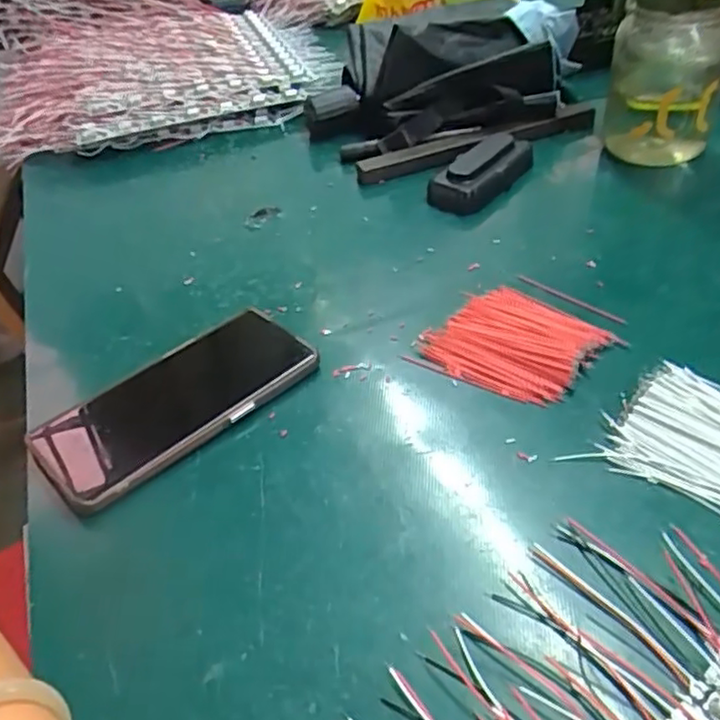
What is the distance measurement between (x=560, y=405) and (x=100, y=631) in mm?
261

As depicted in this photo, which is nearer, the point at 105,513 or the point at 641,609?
the point at 641,609

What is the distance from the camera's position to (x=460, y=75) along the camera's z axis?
60.1 centimetres

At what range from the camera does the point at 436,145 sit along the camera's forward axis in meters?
0.590

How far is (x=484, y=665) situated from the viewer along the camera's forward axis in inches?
10.92

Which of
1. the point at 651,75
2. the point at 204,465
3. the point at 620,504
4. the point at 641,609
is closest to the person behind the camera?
the point at 641,609

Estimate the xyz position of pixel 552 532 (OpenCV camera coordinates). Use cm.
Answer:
(9.2, 8.2, 31.8)

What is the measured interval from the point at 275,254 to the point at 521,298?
0.194 metres

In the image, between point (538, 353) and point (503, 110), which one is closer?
point (538, 353)

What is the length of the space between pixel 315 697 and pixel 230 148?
55.7 cm

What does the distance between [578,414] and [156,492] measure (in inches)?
9.24

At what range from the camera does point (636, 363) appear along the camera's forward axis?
0.400 metres

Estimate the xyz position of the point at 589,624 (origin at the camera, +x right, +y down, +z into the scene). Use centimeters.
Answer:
(9.8, 11.3, 28.3)

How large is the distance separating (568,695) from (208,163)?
56.6cm

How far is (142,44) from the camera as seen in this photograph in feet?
2.656

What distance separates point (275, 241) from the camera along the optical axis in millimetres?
536

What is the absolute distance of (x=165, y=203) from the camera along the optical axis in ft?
1.983

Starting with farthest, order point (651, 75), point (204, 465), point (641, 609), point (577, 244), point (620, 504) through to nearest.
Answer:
point (651, 75), point (577, 244), point (204, 465), point (620, 504), point (641, 609)

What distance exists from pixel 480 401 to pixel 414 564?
4.37 inches

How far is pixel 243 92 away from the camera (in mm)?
692

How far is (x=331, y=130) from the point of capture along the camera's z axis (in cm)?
64.0

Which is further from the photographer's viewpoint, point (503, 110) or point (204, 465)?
point (503, 110)

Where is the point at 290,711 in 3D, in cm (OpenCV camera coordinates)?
(-2.8, 14.1, 26.8)
